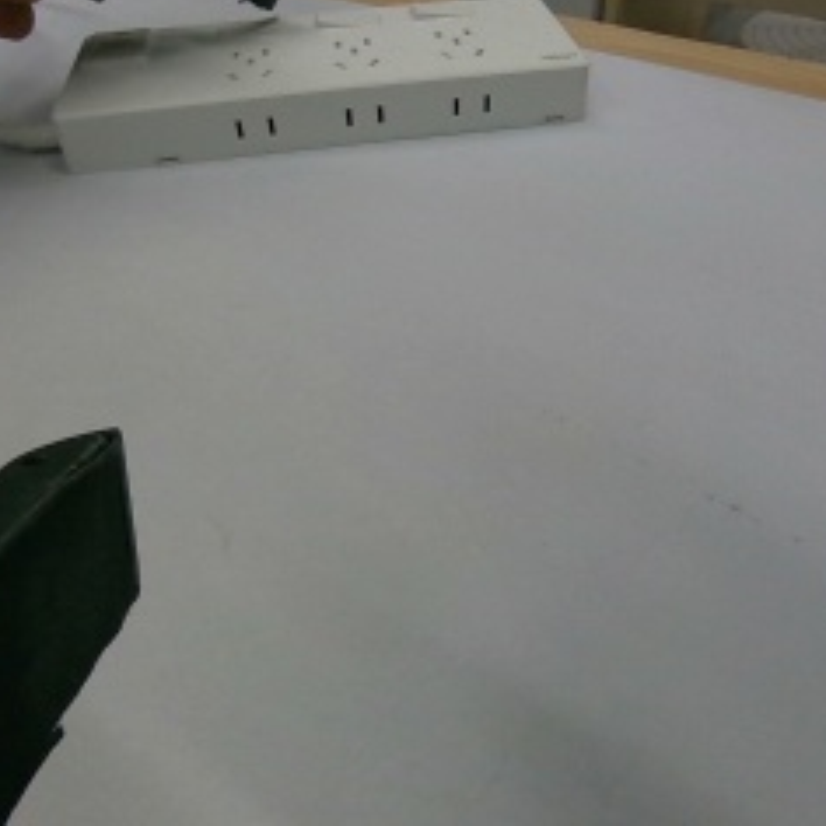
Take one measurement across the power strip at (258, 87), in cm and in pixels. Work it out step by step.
Actual size: about 21.0 cm
Edge pixels: (56, 106), (582, 57)
Size in the image = sqrt((582 - 56)^2 + (106 - 57)^2) = 528 px
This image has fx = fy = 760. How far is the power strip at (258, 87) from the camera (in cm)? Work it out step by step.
Depth = focal length * actual size / size in the image = 760 * 21.0 / 528 = 30.2 cm
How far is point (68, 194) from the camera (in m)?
0.294
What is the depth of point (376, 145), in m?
0.312
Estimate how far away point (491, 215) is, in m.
0.272
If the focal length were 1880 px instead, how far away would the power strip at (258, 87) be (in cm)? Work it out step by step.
Depth = focal length * actual size / size in the image = 1880 * 21.0 / 528 = 74.8 cm
